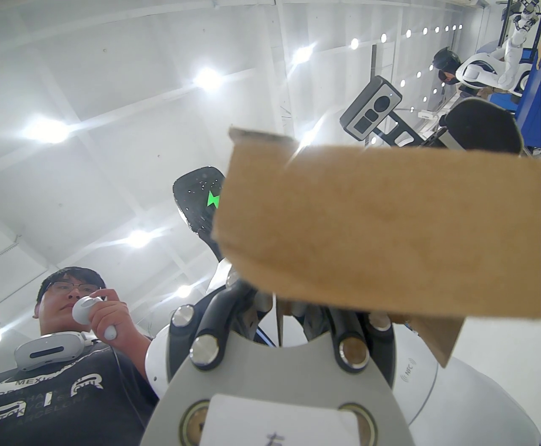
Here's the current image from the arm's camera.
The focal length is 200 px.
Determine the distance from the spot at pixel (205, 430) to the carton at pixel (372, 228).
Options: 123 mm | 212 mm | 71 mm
71 mm

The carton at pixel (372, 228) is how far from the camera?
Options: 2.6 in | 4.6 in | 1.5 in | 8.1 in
2.6 in

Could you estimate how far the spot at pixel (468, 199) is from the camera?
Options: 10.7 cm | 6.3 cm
6.3 cm

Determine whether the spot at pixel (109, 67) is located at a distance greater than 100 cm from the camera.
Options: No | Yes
Yes

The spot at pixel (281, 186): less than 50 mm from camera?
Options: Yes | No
No

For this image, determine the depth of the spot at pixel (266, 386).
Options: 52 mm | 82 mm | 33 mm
52 mm

